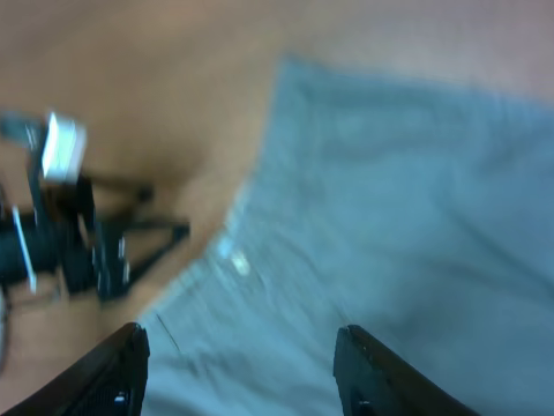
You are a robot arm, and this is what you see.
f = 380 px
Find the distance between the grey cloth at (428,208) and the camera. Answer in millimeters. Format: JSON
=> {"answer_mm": 334}
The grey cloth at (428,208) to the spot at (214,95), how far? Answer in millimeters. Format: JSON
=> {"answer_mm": 245}
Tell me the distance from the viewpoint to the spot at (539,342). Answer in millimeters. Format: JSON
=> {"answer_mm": 304}
